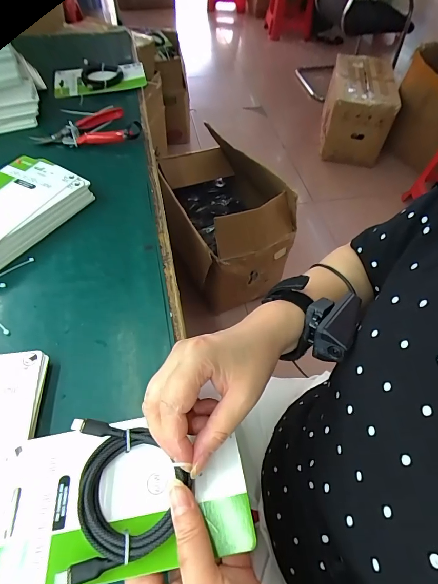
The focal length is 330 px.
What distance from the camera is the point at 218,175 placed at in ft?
4.320

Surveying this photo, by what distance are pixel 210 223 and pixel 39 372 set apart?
99.5cm

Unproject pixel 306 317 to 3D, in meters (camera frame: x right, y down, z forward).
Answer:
(0.077, 0.023, 0.289)

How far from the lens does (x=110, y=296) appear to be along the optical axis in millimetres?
375

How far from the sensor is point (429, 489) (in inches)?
6.79

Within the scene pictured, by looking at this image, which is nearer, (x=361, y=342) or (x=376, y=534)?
(x=376, y=534)

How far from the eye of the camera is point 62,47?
80.0 cm

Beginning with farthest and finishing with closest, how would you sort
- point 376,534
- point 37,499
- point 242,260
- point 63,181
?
point 242,260 > point 63,181 > point 37,499 > point 376,534

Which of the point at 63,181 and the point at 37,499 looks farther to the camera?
the point at 63,181

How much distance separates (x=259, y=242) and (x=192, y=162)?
500mm

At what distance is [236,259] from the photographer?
1030 millimetres

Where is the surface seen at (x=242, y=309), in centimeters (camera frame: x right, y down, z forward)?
(9.3, 6.7, 127.8)

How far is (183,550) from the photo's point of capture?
0.629ft

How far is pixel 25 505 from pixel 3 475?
0.036m

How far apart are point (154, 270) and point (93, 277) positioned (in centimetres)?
7.3

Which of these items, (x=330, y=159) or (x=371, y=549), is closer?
(x=371, y=549)

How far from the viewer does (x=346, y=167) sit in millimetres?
1843

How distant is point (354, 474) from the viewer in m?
0.221

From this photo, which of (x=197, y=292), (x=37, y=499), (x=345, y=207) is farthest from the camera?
(x=345, y=207)

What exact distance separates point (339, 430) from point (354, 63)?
7.955 feet

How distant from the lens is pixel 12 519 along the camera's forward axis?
0.233m

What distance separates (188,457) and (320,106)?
284.2 cm

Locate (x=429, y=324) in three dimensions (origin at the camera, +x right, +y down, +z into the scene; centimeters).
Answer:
(13.4, 2.0, 21.0)
